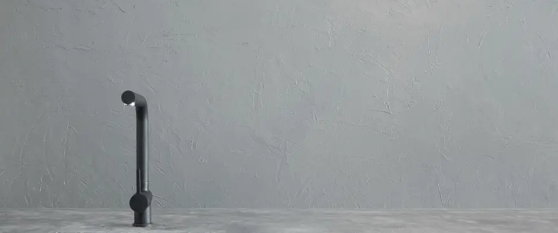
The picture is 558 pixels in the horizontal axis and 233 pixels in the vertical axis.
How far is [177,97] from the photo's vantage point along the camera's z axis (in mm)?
1449

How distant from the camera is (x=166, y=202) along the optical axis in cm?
145

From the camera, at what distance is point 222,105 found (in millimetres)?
1452

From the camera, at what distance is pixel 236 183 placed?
4.79 ft

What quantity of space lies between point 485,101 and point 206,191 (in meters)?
0.81

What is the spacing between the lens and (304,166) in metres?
1.46

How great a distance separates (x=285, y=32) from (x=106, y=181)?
631mm

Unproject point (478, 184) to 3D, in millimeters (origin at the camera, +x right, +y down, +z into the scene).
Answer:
(555, 188, 1464)

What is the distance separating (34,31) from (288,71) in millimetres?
690

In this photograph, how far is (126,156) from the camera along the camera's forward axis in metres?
1.45

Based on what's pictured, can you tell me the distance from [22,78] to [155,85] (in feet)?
1.17

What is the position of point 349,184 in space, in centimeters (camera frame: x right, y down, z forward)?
(19, 19, 146)

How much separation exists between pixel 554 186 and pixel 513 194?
0.12m

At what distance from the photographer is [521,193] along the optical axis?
1461 millimetres

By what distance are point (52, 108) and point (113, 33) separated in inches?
10.3

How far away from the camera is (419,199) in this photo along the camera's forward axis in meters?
1.46

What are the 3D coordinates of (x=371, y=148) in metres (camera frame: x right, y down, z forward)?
(0.25, 0.09, 1.46)

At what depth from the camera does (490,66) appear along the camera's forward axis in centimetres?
146
